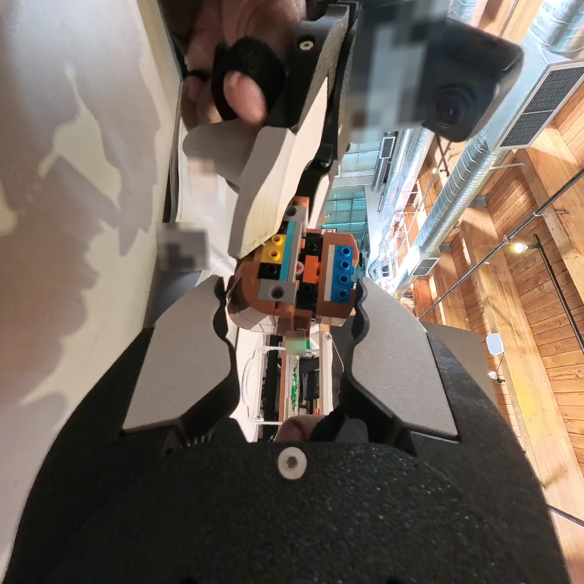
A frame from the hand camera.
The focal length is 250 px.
Q1. Quick one: depth of point <577, 263>?
A1. Around 204.6 centimeters

Q2. depth from camera for point <206, 292>
A2. Around 10.8 centimeters

Q3. Depth of point <108, 19> minus depth of point <51, 15>?
A3. Around 3.8 centimeters

Q4. Point <448, 214> and point <271, 0>: which is further from the camera?
A4. Point <448, 214>

Q5. How distant is point <271, 0> from point <577, 263>?
A5. Around 307.7 centimeters

